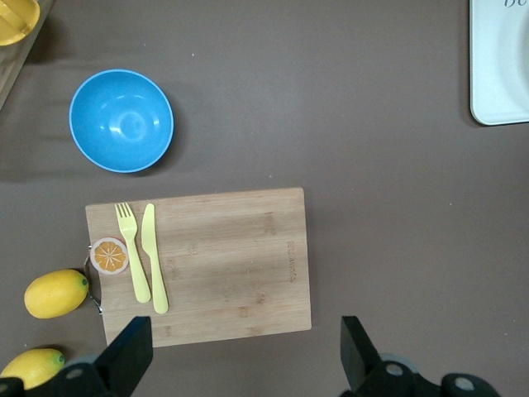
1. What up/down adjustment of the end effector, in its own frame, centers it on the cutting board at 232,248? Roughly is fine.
4 cm down
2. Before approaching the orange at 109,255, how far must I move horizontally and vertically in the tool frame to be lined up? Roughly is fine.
23 cm left; 5 cm down
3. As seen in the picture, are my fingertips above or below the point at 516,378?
above
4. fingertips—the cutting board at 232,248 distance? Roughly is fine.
34 cm
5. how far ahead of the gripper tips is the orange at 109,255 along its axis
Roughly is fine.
31 cm
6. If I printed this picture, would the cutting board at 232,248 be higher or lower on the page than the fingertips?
higher
